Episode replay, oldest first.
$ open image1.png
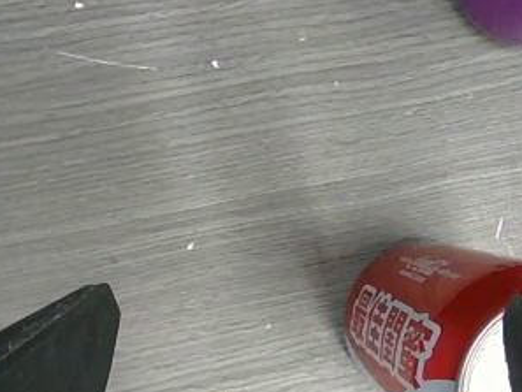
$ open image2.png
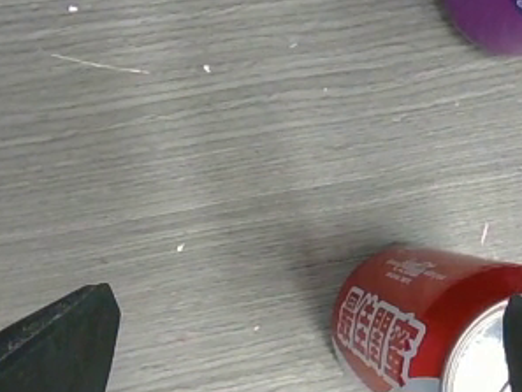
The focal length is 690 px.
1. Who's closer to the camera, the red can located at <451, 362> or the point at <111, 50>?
red can located at <451, 362>
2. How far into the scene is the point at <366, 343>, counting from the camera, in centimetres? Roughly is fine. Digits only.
23
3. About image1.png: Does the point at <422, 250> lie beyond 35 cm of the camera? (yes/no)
no
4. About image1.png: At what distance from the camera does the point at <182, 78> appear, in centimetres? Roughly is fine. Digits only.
28
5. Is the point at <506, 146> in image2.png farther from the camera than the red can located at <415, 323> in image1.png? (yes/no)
yes
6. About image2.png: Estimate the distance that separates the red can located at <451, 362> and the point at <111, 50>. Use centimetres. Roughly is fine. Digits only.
18
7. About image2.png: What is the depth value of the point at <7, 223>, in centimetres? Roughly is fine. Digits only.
27
